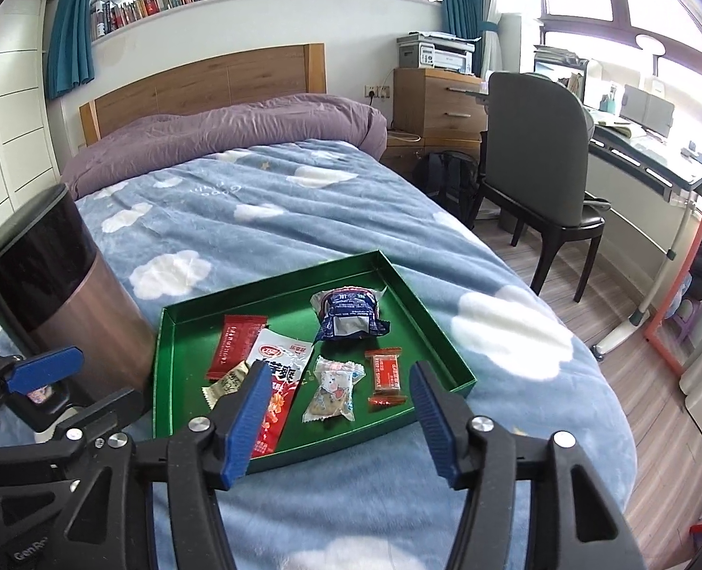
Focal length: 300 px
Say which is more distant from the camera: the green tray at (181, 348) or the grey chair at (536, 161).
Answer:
grey chair
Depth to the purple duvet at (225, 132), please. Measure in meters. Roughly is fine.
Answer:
0.97
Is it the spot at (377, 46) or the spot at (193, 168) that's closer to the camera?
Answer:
spot at (193, 168)
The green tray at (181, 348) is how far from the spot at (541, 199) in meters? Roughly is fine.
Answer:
0.98
